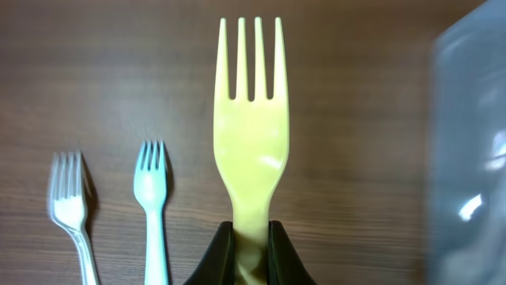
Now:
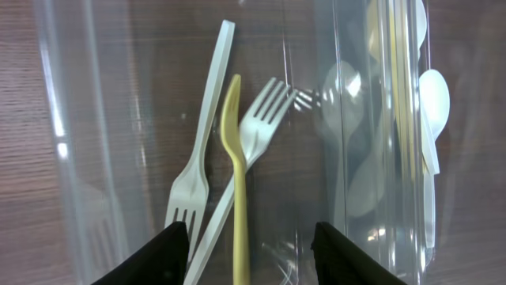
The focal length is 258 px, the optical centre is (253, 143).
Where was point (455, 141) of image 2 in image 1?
out of view
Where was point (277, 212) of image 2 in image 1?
out of view
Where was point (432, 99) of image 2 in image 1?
out of view
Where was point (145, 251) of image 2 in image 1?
on the gripper
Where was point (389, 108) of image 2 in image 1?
out of view
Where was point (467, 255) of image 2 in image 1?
out of view
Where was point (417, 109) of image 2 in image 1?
out of view
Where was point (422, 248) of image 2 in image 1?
out of view
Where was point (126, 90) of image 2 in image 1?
[418, 163]
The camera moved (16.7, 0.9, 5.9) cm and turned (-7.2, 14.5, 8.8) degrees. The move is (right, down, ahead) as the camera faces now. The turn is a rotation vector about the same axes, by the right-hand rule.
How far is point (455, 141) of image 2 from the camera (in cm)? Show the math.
Same point in image 1: out of view, so can't triangulate
Depth ~ 25.4 cm
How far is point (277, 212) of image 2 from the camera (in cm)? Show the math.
Same point in image 1: out of view, so can't triangulate
Depth ~ 21.1 cm
